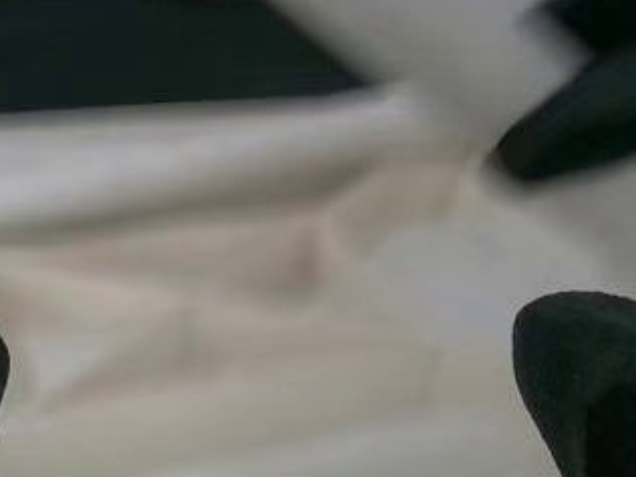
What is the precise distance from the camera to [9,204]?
0.341m

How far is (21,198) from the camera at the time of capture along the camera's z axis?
0.345 metres

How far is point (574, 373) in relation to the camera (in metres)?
0.091

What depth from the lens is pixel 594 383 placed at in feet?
0.285

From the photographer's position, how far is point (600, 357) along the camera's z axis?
87mm
